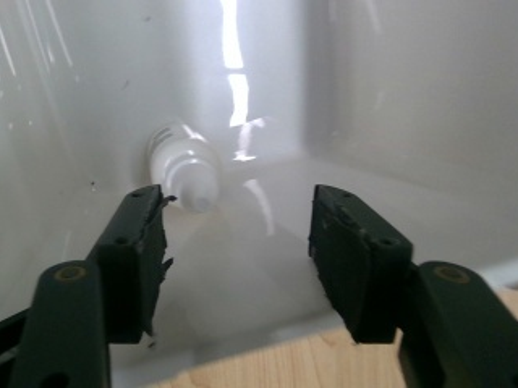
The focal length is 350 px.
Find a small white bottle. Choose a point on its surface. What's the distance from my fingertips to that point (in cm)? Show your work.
Where the fingertips would meet: pixel (237, 214), depth: about 11.2 cm
Small white bottle: pixel (183, 157), depth: about 16.8 cm
Forward = object depth - fingertip depth = 16.8 - 11.2 = 5.6 cm
Right of the fingertips: about -2.1 cm
Down from the fingertips: about -2.4 cm
Total distance = sqrt(forward^2 + right^2 + down^2) = sqrt(5.6^2 + (-2.1)^2 + (-2.4)^2) = 6.4 cm
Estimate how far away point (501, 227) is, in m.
0.107
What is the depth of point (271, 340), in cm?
9.1
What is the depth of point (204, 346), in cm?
9.1
